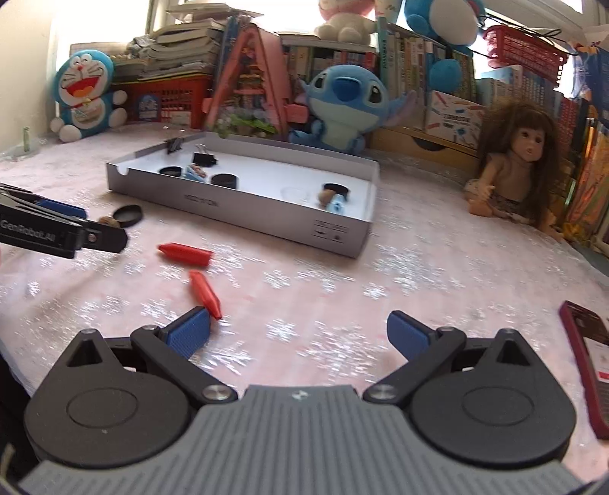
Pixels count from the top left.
Could you check which is nearer to the camera, the spot at [473, 293] or the spot at [529, 139]? Answer in JSON. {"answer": "spot at [473, 293]"}
Could you check which is nearer to the camera, the spot at [105, 205] or the spot at [463, 222]? Answer in JSON. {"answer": "spot at [105, 205]"}
Could you check which is nearer to the camera, the spot at [481, 225] or the spot at [80, 97]? Answer in JSON. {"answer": "spot at [481, 225]"}
